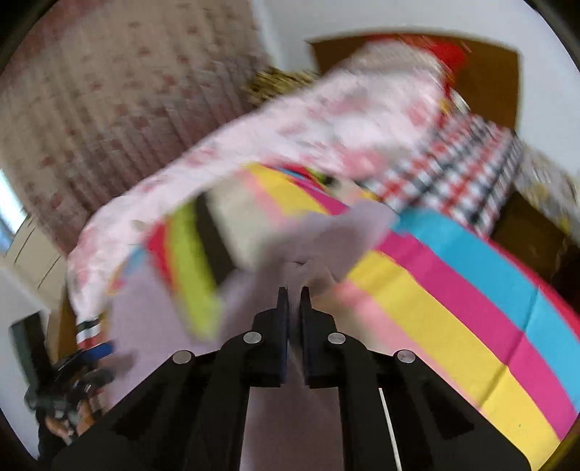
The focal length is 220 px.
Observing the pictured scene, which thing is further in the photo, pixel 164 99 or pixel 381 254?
pixel 164 99

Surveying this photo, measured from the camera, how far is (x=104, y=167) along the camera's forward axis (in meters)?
1.19

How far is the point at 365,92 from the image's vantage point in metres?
0.76

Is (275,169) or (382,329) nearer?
(382,329)

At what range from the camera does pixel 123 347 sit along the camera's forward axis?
220 millimetres

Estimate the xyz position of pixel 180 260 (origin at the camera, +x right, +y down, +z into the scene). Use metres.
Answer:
(-0.150, 0.028, 0.280)

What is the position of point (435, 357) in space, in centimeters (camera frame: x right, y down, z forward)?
(12.3, 10.0, 14.1)

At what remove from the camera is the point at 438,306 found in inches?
6.68

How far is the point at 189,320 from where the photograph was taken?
22.2 cm

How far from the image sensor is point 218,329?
207 mm

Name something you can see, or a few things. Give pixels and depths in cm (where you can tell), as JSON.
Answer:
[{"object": "pants", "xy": [337, 232]}, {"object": "patterned curtain", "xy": [109, 101]}, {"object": "red-and-black checked sheet", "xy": [450, 163], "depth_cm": 55.6}]

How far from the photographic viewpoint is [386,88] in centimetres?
66.2

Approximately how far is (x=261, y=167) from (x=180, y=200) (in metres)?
0.29

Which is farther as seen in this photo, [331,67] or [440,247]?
[331,67]

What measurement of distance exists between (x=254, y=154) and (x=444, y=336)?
0.59 m

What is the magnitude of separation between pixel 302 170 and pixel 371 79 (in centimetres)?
66.6

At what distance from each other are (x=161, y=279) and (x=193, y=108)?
1660 millimetres

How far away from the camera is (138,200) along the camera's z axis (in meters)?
0.58
